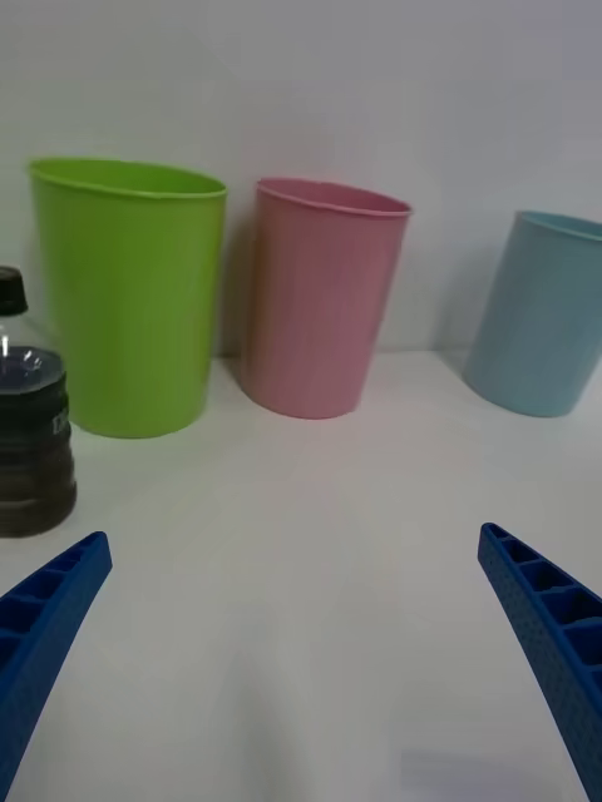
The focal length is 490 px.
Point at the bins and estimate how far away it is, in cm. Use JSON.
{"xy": [324, 298], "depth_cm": 47.6}
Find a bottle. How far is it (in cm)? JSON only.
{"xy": [28, 414], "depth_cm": 29.9}
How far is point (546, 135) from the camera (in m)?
0.622
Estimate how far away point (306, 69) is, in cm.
49.6
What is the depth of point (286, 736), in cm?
24.7
